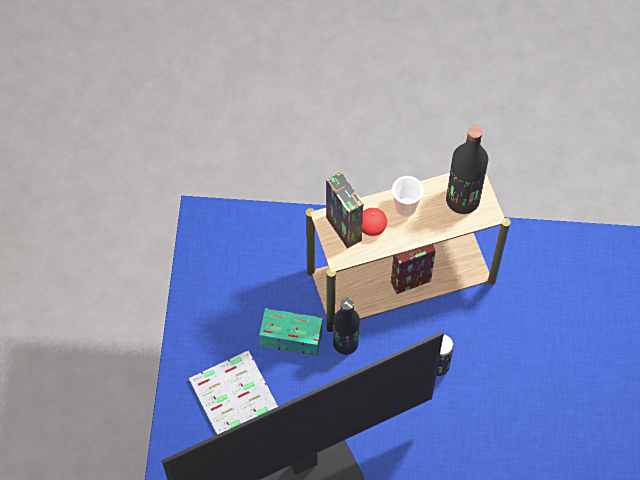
point (447, 181)–the box at (344, 210) distance - 0.32 m
est. distance the bottle at (467, 173) to the book at (233, 392) - 0.77 m
the box at (344, 210) distance from lens - 3.24 m
